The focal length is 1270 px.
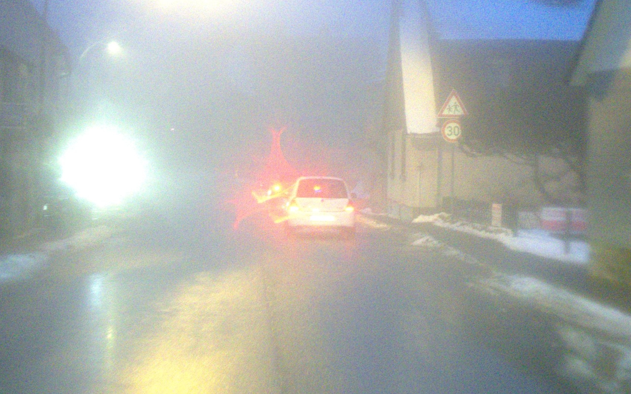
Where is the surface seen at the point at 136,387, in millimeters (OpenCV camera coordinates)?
(-1217, 1287, 8645)

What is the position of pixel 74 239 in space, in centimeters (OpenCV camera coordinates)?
(-473, 83, 2488)

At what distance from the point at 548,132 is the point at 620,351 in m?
18.2

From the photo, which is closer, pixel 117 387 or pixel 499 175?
pixel 117 387

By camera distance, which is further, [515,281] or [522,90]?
[522,90]

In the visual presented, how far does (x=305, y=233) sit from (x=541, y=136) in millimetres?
5910

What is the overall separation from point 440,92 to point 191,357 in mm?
23503

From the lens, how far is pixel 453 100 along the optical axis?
32806 mm

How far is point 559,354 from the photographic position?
425 inches

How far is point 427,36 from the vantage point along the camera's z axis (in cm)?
3808

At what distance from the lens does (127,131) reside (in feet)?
142

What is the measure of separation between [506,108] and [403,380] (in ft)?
79.2

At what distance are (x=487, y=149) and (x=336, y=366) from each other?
2236 centimetres

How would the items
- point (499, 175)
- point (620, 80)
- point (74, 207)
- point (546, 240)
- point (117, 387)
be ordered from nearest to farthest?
point (117, 387), point (620, 80), point (546, 240), point (74, 207), point (499, 175)

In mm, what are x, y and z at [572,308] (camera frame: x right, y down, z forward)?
(3007, 1293, 14924)

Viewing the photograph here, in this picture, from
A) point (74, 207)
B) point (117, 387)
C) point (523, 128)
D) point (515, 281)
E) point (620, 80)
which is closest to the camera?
point (117, 387)

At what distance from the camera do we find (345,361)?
10.2 meters

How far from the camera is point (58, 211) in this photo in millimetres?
31269

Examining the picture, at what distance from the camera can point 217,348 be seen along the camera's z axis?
1078 cm

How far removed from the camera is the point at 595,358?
10.5m

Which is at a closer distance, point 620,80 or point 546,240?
point 620,80

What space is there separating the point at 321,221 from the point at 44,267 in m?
10.5

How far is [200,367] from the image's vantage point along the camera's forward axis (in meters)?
9.78
